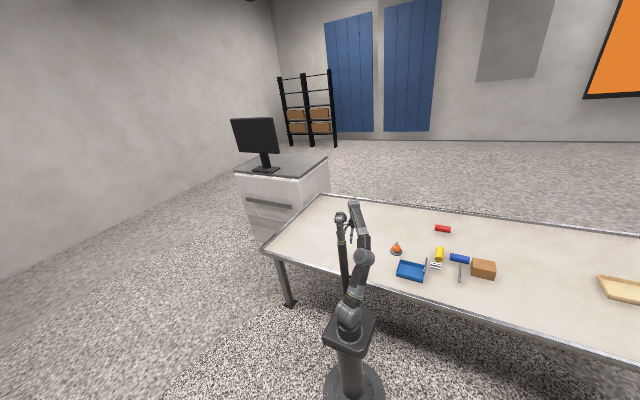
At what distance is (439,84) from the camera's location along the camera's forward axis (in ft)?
21.626

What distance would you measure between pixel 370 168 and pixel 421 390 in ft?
15.445

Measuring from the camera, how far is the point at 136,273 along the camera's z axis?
11.222ft

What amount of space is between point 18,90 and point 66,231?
7.756 feet

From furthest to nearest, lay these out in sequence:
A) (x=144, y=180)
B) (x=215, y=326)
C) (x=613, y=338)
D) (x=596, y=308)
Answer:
(x=144, y=180) → (x=215, y=326) → (x=596, y=308) → (x=613, y=338)

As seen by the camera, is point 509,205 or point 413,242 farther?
point 509,205

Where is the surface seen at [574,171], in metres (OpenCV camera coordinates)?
(4.923, -0.551, 4.482)

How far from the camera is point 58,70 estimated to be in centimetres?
391.0

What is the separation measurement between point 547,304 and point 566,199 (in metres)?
3.495

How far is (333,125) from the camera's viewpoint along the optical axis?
296.59 inches

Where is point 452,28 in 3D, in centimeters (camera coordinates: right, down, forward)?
(338.3, -437.9, 591.7)

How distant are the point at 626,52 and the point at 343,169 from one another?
6185 mm

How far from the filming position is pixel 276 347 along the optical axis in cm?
221.9

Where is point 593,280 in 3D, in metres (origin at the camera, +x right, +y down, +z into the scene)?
(1.811, 0.533, 1.534)

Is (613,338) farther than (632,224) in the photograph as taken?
No

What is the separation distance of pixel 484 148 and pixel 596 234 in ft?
16.464

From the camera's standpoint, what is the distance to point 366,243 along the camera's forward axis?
4.516 ft

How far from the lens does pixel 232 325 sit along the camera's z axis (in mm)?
2482

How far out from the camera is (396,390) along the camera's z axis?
5.948 ft

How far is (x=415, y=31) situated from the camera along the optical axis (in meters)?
6.173

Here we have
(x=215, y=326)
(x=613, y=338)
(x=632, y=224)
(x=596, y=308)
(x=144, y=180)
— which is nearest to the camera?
(x=613, y=338)

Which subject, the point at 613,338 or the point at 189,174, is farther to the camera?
the point at 189,174

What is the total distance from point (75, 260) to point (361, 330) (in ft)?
16.547
